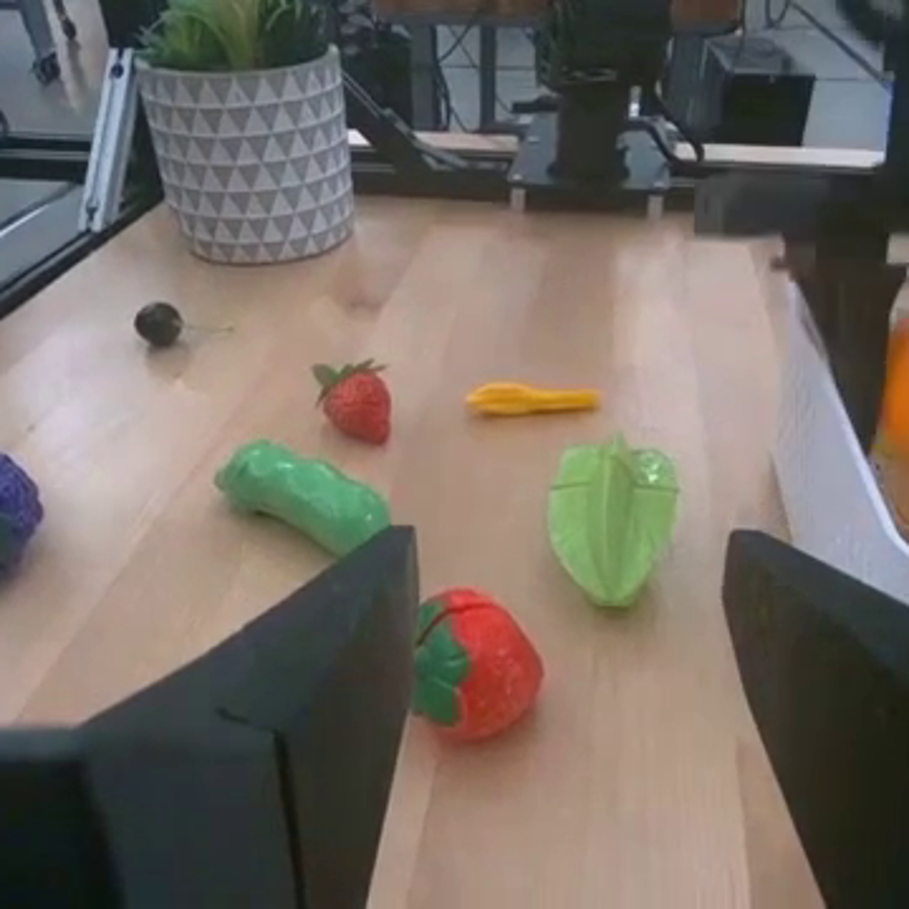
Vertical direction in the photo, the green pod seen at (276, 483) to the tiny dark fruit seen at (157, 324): up.
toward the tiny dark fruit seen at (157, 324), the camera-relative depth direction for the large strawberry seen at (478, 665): farther
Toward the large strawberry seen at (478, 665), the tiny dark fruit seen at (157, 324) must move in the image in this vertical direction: down.
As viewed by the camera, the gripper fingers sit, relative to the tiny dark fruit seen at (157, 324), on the right.
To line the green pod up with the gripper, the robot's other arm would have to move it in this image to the right.
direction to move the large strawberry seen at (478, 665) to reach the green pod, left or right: left
